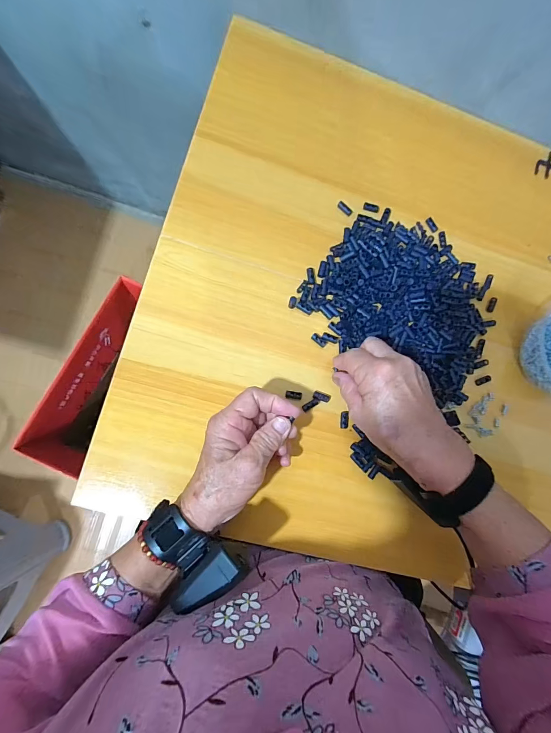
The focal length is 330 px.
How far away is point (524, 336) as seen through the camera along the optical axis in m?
0.391

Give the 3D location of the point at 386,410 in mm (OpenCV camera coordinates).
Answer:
(99, 41, 270)

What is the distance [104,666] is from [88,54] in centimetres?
76.2

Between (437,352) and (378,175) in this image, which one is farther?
(378,175)

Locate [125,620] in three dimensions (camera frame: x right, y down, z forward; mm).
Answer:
(-120, 210, 254)

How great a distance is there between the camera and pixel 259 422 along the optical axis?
1.055 feet

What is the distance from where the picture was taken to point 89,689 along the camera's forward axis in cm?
19.9

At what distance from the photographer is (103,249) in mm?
944

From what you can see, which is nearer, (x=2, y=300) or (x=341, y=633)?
(x=341, y=633)

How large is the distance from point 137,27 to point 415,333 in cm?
54.6

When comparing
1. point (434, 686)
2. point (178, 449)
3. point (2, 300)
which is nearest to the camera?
point (434, 686)

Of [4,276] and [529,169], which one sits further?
[4,276]

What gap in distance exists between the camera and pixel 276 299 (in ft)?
1.275

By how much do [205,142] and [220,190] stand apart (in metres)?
0.058

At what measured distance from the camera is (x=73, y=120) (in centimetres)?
70.5

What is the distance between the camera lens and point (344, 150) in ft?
1.437

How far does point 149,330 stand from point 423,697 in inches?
15.29

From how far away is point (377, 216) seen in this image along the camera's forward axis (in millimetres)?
415

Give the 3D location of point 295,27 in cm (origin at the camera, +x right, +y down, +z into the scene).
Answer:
(3.3, -41.3, 46.2)

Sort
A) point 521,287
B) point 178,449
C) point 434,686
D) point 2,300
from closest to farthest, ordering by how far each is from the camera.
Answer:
point 434,686 → point 178,449 → point 521,287 → point 2,300

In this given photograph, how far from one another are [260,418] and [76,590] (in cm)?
20.4

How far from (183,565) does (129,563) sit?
42 mm

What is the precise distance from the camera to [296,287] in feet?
1.280
